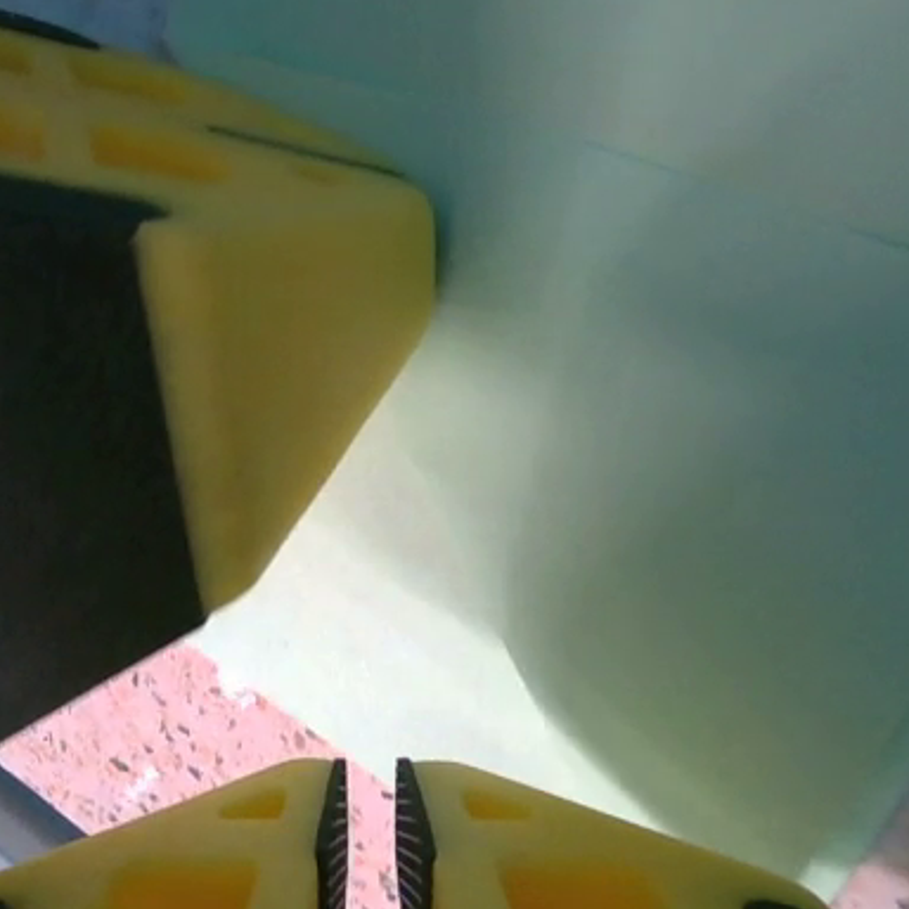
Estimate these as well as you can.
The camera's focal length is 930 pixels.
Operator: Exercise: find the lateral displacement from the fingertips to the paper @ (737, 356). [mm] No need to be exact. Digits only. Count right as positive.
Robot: 31
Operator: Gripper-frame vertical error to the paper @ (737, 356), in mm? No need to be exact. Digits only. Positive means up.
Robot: 45
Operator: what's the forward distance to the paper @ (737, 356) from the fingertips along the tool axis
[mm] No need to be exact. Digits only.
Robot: 7
